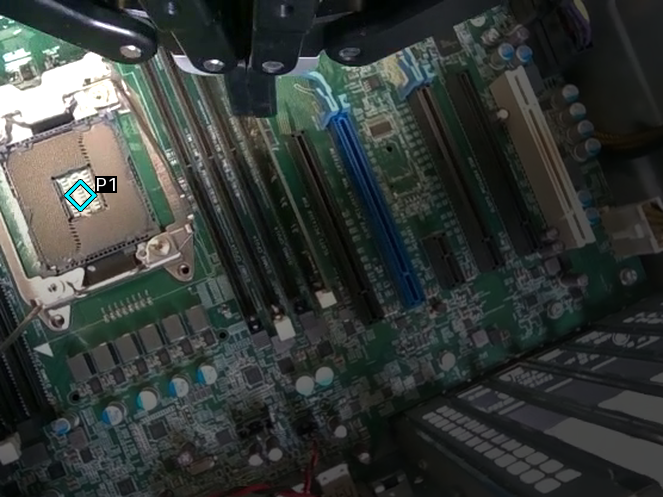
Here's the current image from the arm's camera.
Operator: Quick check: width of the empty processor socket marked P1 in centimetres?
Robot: Roughly 5.0 cm
